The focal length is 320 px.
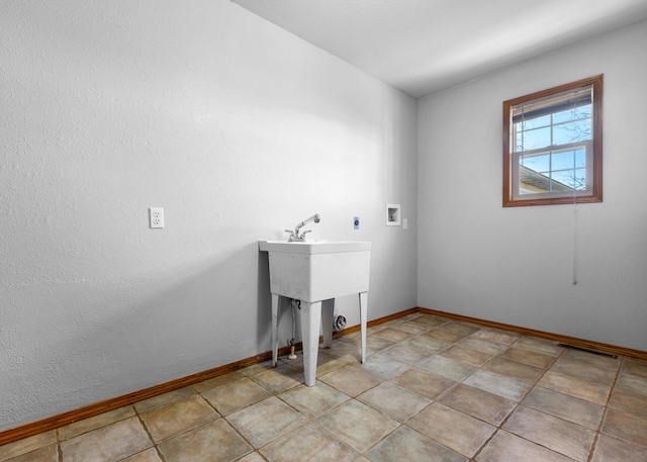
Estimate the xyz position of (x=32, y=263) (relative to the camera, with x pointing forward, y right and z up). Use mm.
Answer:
(1434, -1303, -145)

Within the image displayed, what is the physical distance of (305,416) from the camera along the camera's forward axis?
5.09 feet

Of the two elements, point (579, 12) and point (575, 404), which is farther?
point (579, 12)

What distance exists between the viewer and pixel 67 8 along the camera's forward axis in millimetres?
1506

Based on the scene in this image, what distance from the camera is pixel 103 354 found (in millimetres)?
1601

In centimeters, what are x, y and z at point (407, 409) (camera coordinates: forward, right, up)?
(160, 42, -90)

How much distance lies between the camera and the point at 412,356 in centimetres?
230

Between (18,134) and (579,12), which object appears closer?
(18,134)

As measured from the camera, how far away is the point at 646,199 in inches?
88.8

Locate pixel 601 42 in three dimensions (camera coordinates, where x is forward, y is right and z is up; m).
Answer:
(2.43, 2.10, 1.43)

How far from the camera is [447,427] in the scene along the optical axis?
1.46m

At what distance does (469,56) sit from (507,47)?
28 centimetres

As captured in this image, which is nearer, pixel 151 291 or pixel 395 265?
pixel 151 291

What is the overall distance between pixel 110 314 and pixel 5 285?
0.42m

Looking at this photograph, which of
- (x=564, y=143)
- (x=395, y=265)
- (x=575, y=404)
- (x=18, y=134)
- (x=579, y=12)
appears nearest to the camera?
(x=18, y=134)

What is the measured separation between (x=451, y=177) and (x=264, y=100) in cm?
207

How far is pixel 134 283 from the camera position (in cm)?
170

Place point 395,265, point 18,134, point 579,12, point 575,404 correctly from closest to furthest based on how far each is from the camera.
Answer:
point 18,134 → point 575,404 → point 579,12 → point 395,265

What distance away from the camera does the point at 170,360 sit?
182 cm

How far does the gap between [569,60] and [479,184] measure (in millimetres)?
1162

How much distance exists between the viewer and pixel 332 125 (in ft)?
8.80

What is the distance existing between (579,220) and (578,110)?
35.1 inches

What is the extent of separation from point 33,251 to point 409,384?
2023mm
